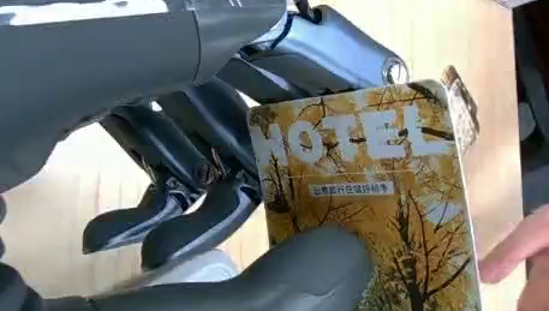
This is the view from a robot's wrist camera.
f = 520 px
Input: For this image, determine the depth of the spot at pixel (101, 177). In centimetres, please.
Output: about 23 centimetres
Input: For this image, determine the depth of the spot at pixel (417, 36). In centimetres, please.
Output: about 37 centimetres
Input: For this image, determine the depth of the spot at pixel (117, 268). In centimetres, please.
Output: about 23 centimetres
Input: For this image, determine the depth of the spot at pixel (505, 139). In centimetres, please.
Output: about 43 centimetres
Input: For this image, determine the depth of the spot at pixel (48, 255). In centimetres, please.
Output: about 21 centimetres
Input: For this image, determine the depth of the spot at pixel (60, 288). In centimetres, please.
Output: about 21 centimetres
